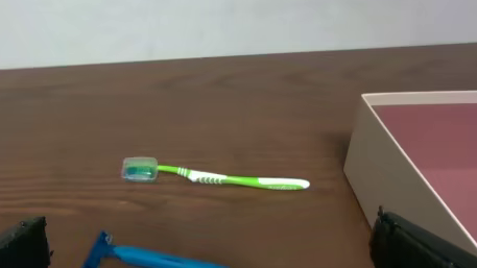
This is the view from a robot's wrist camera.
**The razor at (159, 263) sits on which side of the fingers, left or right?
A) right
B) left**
B

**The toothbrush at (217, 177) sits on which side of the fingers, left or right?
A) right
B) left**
A

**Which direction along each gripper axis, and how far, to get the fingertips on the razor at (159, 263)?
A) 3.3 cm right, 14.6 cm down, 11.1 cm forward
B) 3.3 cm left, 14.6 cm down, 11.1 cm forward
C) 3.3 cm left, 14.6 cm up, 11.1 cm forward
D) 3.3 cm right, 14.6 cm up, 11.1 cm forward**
B

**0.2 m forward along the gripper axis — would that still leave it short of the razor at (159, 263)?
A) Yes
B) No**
B

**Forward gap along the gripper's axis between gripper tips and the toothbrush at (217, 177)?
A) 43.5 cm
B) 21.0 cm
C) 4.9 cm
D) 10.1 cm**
B

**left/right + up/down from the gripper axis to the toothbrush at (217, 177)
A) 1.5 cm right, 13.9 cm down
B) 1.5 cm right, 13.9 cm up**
A

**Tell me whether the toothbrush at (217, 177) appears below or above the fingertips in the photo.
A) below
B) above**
B

